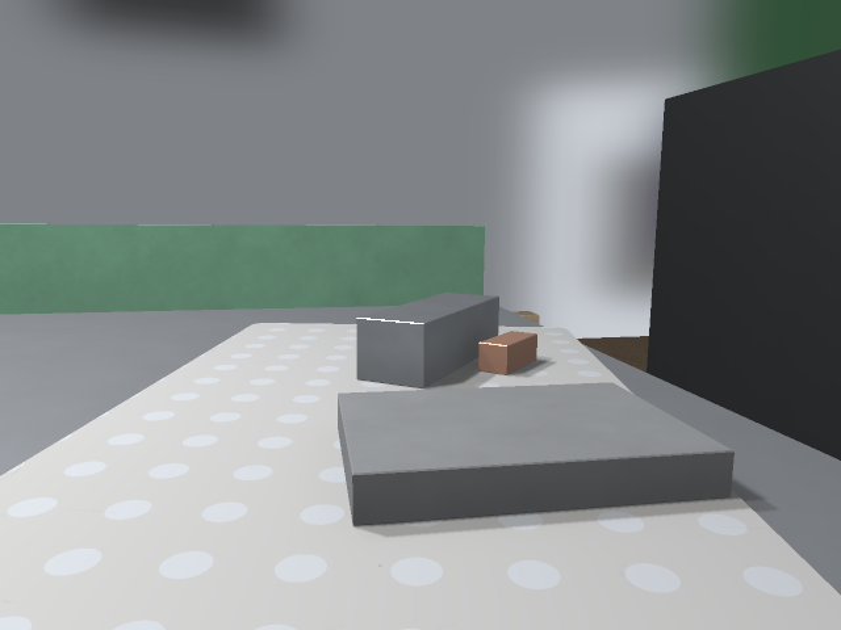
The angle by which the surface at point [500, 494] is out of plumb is 0 deg.
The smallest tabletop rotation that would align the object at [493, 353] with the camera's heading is 32 deg.
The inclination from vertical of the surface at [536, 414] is 90 deg.
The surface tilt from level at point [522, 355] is 90 deg.
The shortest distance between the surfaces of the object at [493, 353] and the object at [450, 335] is 21 millimetres.
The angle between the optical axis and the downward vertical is 81 deg.
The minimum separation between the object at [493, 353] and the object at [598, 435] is 135 millimetres.
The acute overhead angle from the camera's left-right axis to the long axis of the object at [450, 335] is 65 deg.
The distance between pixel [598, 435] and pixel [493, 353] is 257 millimetres.
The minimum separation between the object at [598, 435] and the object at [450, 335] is 100 millimetres.
